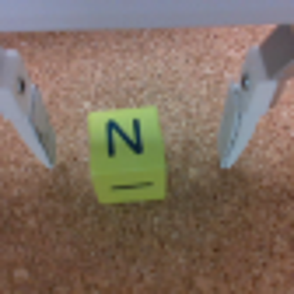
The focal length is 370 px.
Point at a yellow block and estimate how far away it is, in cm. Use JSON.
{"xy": [127, 162], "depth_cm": 16.5}
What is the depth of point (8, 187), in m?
0.197
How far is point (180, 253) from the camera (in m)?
0.177
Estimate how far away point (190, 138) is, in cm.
21.1
